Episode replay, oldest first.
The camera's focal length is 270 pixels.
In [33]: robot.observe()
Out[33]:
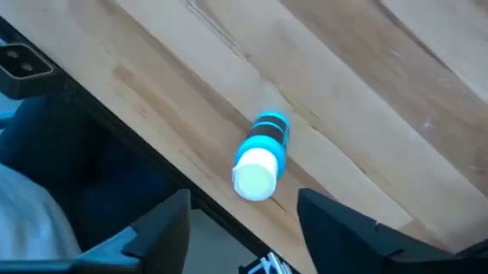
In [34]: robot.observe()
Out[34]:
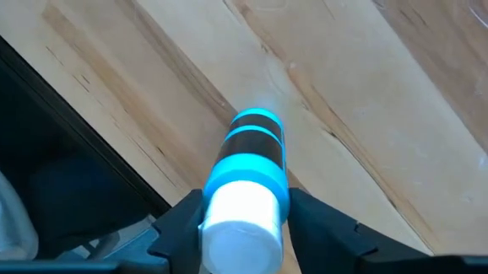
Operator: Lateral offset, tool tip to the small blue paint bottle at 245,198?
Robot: 0.3 centimeters to the left
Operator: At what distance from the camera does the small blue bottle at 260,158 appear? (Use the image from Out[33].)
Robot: 16.6 centimeters
